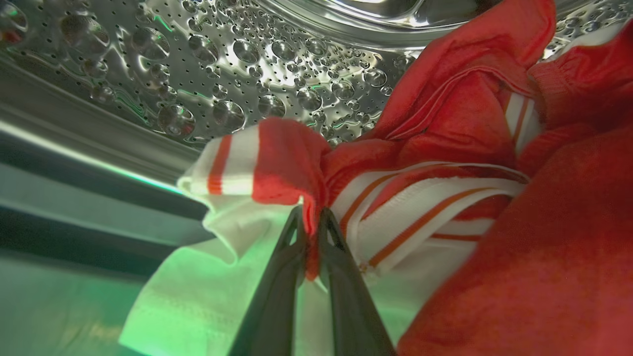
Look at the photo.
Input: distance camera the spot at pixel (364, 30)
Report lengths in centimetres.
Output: ~27.9 centimetres
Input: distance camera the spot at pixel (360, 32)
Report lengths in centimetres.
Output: ~27.9 centimetres
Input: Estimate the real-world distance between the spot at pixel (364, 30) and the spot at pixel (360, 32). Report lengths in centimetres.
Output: ~0.6 centimetres
